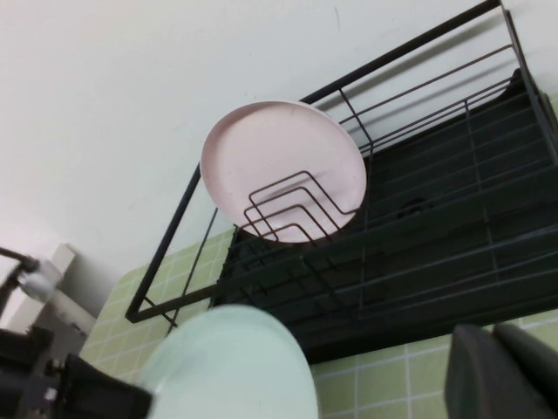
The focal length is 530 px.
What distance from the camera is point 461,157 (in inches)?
23.58

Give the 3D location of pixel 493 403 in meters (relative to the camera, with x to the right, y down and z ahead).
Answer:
(0.034, 0.028, 0.083)

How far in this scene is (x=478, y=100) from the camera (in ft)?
2.134

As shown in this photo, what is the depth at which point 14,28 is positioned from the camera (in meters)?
0.708

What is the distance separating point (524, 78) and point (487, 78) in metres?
0.140

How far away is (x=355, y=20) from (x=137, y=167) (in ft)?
1.316

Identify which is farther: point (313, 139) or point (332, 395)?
point (313, 139)

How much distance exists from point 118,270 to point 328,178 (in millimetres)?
564

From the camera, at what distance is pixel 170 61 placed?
70.0 centimetres

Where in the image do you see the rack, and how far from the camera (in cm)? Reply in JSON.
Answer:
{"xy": [436, 253], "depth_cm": 51.9}

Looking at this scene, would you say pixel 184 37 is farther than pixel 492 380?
Yes

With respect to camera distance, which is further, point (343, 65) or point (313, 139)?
point (343, 65)

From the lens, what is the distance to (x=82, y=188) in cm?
88.1

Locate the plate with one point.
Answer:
[228, 371]

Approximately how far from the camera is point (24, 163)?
86.8 centimetres

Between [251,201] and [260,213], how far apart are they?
18 millimetres

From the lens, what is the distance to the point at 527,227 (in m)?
0.480

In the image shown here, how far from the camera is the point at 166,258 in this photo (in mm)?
807

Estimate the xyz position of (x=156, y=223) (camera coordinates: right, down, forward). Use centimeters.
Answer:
(-20.6, 0.5, 90.4)
